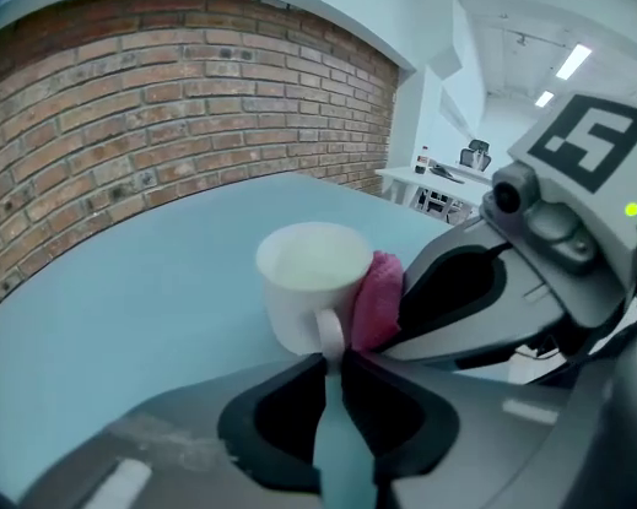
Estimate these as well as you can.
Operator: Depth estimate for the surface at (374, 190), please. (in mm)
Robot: Looks like 1291 millimetres.
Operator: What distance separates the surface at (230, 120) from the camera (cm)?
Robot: The depth is 49.7 centimetres.
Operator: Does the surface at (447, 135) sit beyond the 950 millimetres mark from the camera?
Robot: Yes
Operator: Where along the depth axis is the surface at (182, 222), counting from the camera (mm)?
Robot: Around 368 millimetres.
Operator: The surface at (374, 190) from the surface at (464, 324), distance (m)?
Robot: They're about 1.364 metres apart.
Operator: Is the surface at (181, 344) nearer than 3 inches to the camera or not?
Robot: No
